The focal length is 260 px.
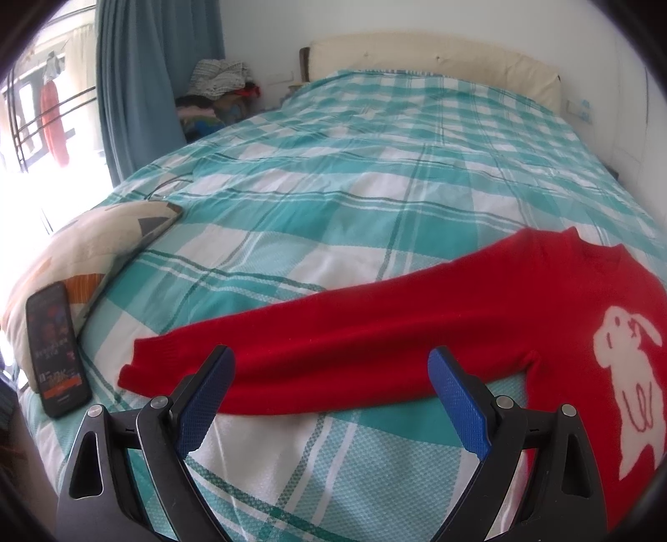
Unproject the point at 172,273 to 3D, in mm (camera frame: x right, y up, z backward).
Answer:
(-182, 4, -258)

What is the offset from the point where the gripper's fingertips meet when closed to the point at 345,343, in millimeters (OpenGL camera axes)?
(10, -10, -38)

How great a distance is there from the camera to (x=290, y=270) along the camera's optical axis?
9.59 inches

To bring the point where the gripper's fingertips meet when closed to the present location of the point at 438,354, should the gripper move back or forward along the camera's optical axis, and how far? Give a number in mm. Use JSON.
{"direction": "back", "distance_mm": 28}

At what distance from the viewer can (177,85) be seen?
126.5 cm

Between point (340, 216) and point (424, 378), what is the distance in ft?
0.692

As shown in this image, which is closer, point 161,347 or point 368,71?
point 161,347

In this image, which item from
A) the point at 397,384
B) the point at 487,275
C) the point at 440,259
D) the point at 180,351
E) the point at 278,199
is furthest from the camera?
the point at 278,199

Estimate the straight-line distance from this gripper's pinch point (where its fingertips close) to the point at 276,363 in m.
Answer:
0.055

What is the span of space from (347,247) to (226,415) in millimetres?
190

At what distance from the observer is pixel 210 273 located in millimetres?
254

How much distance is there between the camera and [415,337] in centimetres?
17.0

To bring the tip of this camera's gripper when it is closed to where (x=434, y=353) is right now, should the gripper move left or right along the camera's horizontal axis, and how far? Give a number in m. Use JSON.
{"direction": "right", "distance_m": 0.048}

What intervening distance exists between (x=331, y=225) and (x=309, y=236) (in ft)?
0.095

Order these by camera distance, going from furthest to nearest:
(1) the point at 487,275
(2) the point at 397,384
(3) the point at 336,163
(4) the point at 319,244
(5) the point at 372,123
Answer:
(5) the point at 372,123
(3) the point at 336,163
(4) the point at 319,244
(1) the point at 487,275
(2) the point at 397,384

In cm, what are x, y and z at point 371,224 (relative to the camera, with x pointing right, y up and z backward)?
(4.6, 5.8, -28.3)

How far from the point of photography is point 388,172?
37.5 cm

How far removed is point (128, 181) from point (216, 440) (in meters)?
0.821

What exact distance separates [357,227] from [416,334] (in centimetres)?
15.2

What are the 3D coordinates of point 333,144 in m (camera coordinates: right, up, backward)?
(0.007, 0.304, -0.535)

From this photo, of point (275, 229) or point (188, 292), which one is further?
point (275, 229)

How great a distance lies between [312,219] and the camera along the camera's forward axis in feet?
0.992

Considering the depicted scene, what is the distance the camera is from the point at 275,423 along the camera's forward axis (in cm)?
14.3

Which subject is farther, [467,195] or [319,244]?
[467,195]

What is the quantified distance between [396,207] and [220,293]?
223mm

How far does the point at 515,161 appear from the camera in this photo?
19.30 inches

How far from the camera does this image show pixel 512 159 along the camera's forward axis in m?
0.492
